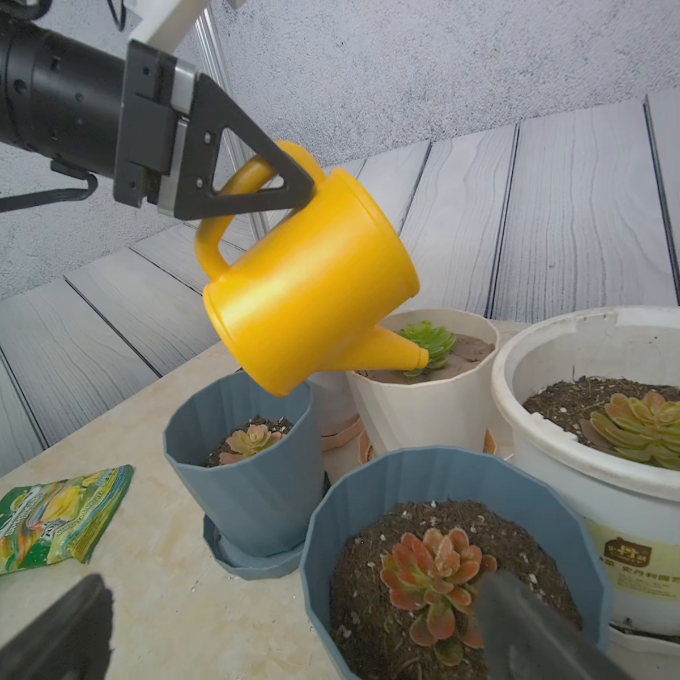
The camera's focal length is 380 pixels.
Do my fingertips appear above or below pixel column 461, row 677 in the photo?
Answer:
above
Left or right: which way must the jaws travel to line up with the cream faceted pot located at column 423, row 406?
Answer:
right
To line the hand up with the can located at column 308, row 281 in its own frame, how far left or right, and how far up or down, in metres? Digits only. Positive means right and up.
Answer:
(0.004, 0.026)
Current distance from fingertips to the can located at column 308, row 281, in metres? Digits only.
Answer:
0.165
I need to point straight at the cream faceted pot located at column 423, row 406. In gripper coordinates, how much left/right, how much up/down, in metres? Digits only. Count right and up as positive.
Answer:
(0.095, -0.073)
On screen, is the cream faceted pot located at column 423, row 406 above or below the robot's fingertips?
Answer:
above
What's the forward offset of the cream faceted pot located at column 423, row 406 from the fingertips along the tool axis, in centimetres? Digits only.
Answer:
19.0
